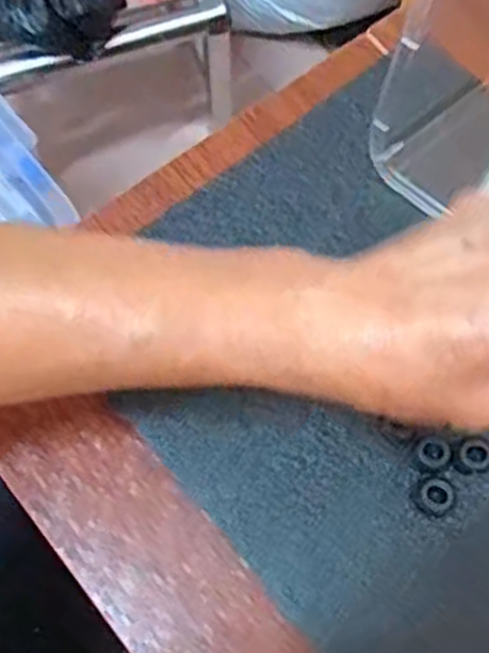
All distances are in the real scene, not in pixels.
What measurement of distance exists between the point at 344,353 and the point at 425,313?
0.028 metres

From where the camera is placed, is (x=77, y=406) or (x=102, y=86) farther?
(x=102, y=86)

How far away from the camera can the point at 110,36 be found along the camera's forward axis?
0.832 m

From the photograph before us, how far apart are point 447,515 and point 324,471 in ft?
0.189

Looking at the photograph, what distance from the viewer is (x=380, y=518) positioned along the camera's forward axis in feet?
1.055

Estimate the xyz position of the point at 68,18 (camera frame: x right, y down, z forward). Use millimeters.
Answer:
(-168, -294, 785)

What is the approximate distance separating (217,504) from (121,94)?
33.81 inches

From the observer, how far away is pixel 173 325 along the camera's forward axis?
0.235m

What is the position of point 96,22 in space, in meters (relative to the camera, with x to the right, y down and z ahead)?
(-0.146, -0.298, 0.806)

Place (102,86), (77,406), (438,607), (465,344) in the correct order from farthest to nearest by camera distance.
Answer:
(102,86) → (77,406) → (438,607) → (465,344)

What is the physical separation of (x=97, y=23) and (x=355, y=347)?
672 mm

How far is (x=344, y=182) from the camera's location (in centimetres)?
38.2

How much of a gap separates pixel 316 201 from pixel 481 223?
15.0 cm

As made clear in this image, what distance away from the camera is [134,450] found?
34.8 centimetres

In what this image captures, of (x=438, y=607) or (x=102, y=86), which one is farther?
(x=102, y=86)

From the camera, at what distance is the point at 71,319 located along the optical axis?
233 mm

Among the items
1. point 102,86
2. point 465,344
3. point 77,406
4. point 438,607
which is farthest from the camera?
point 102,86

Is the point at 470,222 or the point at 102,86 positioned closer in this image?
the point at 470,222

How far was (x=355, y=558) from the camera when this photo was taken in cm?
32.0

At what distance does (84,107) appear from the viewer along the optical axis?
108.1 cm

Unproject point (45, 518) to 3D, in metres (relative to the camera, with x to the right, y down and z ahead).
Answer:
(-0.089, 0.087, 0.336)

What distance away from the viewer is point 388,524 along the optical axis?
0.321m

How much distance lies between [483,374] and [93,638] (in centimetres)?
35.8
